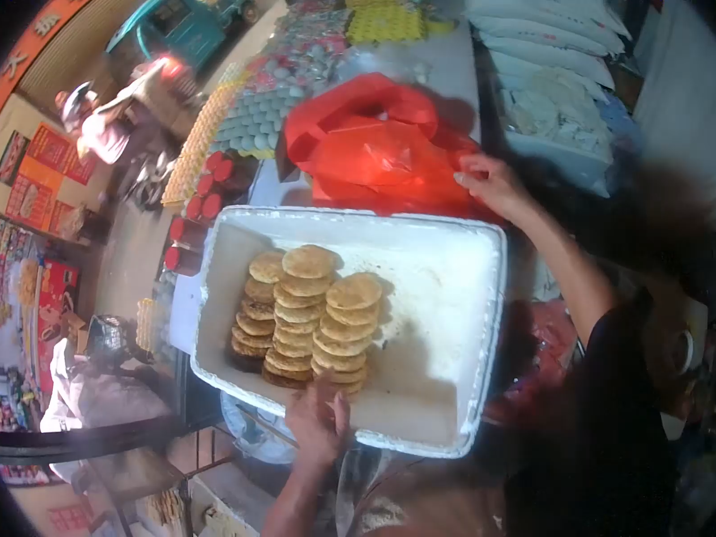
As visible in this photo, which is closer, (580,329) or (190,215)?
(580,329)

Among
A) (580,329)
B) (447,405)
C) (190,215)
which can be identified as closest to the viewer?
(580,329)

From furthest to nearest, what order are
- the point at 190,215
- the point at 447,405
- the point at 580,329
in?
the point at 190,215
the point at 447,405
the point at 580,329

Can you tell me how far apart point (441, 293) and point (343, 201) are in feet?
0.834

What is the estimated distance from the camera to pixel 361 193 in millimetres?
483

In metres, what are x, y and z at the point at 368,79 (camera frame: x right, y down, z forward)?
(0.020, -0.446, 0.537)

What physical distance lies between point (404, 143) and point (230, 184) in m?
0.468

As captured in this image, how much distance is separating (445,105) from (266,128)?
0.501 metres

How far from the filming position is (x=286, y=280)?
51.9cm

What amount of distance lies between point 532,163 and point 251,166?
93.2 centimetres

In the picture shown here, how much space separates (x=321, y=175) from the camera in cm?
50.7

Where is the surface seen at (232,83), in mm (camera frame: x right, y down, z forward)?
(-768, -1123, 1258)

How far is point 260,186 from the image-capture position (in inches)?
27.58

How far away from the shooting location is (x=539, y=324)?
46.6 cm

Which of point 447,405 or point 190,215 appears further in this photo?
point 190,215

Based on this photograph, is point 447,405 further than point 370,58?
No

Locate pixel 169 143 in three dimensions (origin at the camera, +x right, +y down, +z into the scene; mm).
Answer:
(-1595, -1053, 1741)

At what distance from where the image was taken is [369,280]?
52.6 centimetres

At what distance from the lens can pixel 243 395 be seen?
39.6 cm

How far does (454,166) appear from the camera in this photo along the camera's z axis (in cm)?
46.7

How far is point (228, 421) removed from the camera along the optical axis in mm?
817

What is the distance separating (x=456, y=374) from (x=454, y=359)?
0.029 meters

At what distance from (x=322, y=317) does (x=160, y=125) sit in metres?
2.232
